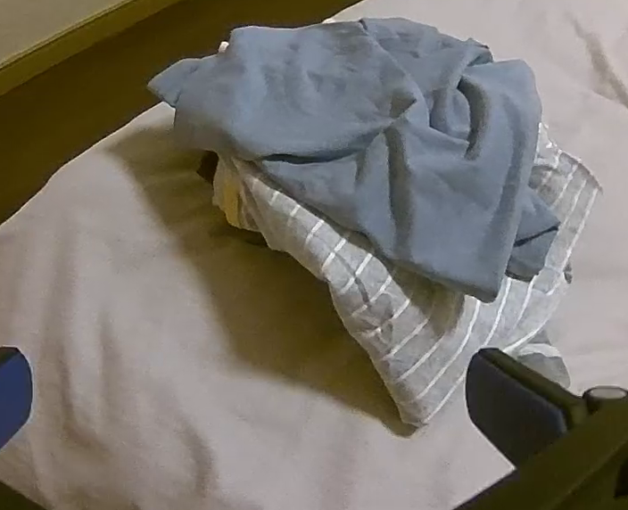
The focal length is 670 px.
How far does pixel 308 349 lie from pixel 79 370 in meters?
0.17

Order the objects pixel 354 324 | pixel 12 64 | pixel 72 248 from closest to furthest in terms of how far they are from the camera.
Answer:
1. pixel 354 324
2. pixel 72 248
3. pixel 12 64

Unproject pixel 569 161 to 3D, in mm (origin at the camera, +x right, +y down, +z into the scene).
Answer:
(197, -69, 479)

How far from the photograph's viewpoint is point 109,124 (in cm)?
152.0

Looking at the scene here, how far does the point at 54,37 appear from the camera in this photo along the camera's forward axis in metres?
1.56

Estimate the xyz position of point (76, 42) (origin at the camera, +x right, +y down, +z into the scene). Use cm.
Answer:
(-63.4, -56.6, 162.7)

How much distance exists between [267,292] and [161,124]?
17.8 cm

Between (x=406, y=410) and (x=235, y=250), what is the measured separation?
0.582ft

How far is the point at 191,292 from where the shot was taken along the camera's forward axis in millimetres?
485

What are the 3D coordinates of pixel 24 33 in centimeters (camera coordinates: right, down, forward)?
(-71.7, -54.6, 146.8)

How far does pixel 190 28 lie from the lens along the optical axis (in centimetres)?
179.5

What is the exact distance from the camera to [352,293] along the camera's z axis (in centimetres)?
39.4

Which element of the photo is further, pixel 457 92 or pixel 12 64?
pixel 12 64

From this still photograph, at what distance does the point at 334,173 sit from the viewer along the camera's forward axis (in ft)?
1.37

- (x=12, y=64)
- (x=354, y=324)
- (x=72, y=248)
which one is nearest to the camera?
(x=354, y=324)

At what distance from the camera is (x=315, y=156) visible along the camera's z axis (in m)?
0.43

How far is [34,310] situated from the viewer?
0.48m

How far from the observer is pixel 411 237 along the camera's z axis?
15.47 inches

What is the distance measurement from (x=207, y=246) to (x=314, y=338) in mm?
109

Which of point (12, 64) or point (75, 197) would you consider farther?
point (12, 64)

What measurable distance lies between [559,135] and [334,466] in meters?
0.45

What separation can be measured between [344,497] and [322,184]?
204 mm

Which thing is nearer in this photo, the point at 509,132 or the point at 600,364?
the point at 509,132
